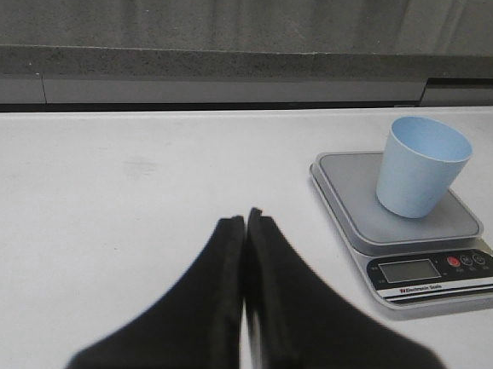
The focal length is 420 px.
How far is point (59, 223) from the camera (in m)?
0.42
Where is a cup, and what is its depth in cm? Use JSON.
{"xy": [409, 156], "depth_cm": 38.3}
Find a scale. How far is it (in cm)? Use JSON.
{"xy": [432, 260], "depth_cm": 40.6}
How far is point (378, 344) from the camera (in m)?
0.06
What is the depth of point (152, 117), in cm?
60.0
